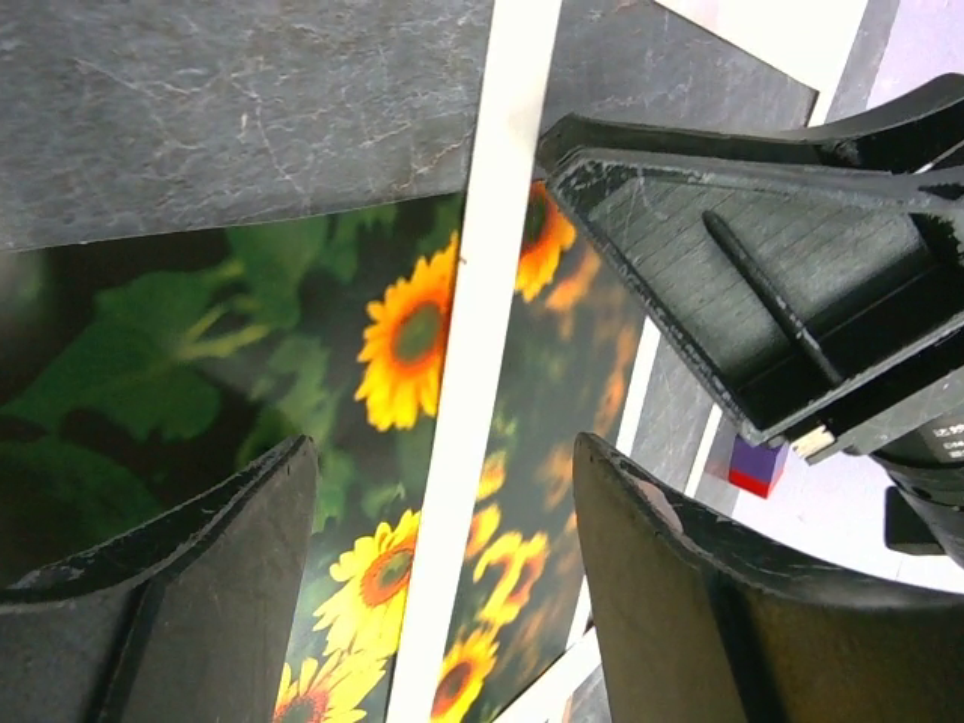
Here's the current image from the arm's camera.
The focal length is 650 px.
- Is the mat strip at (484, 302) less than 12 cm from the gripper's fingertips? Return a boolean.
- true
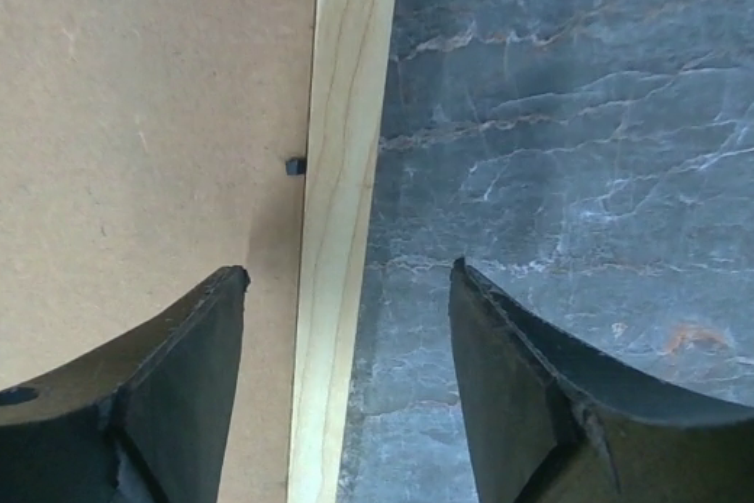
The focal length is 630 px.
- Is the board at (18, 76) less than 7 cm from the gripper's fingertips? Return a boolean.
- false
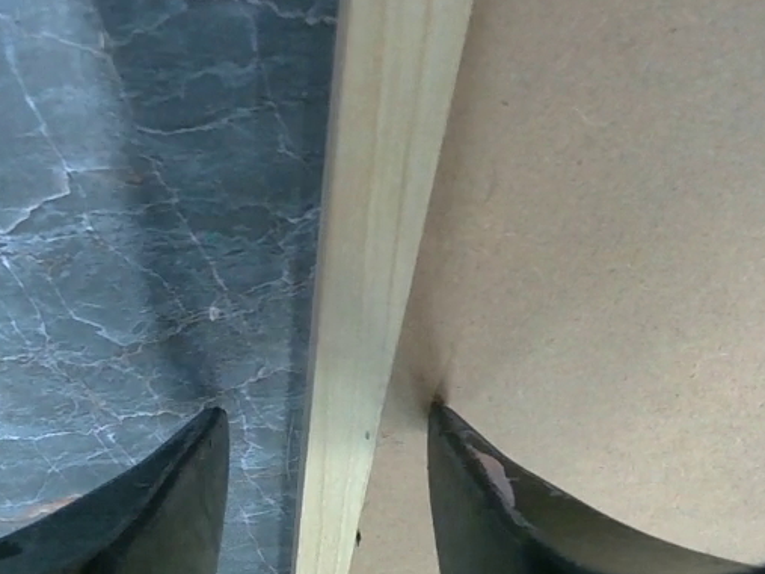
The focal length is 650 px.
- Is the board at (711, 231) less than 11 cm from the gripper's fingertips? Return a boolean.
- true
